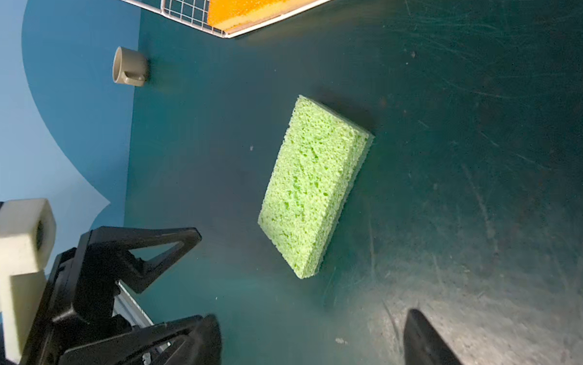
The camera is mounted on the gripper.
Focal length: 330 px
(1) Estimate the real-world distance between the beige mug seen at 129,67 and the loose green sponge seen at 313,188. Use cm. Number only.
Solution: 52.9
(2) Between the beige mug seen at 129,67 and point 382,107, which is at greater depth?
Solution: beige mug seen at 129,67
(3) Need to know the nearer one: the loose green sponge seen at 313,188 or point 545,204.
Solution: point 545,204
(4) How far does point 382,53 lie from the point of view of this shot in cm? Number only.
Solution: 22.2
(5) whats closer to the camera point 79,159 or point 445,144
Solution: point 445,144
